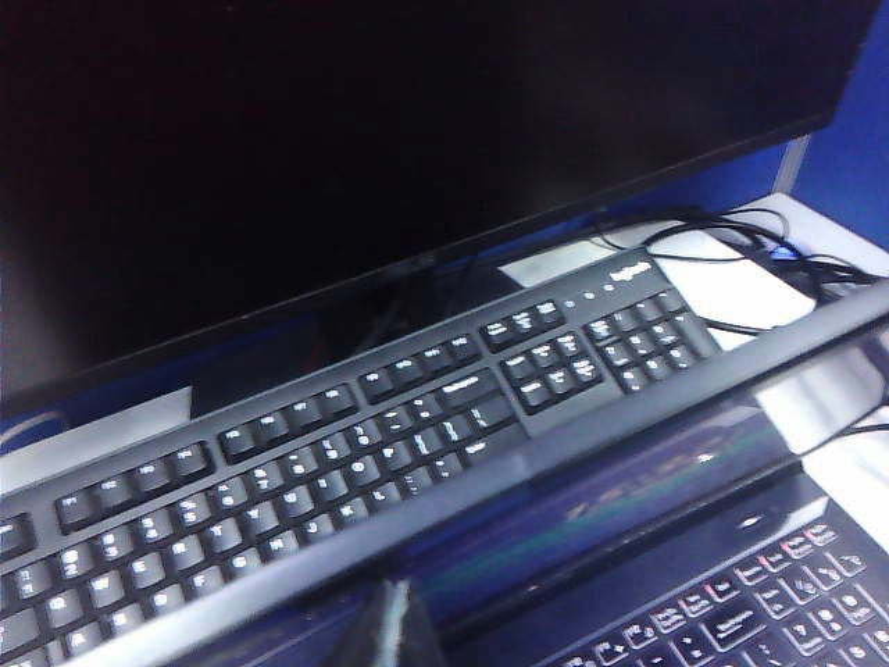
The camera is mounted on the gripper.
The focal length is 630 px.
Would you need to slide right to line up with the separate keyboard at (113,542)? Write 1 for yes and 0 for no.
0

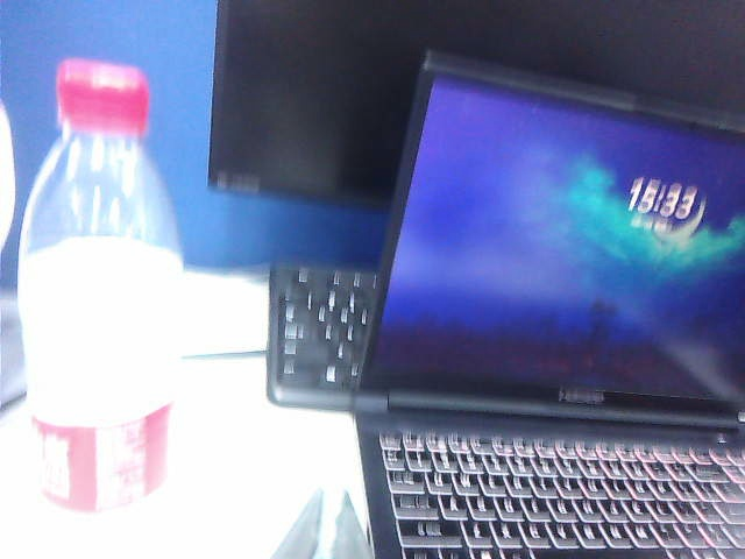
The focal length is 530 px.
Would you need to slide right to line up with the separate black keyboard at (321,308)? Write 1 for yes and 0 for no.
0

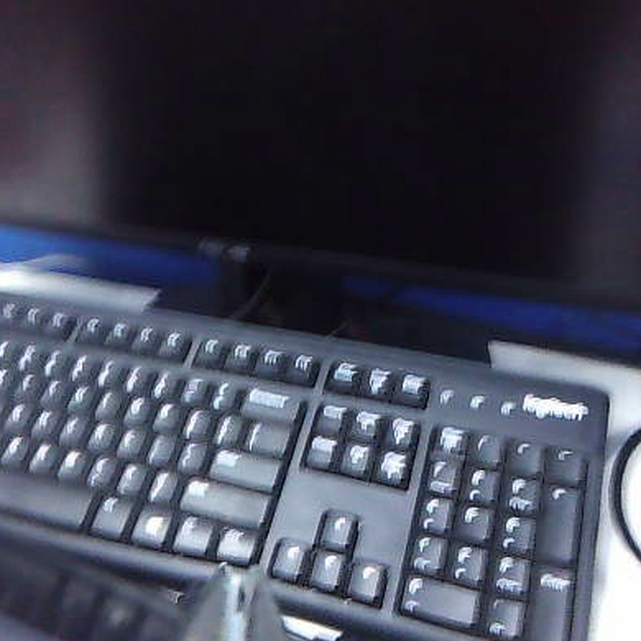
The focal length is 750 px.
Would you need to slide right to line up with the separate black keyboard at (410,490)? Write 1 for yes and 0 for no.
1

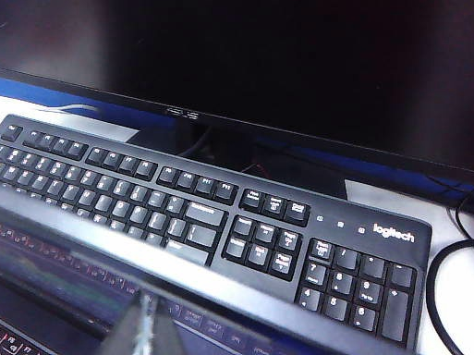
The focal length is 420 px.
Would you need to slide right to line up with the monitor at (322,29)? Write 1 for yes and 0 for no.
1

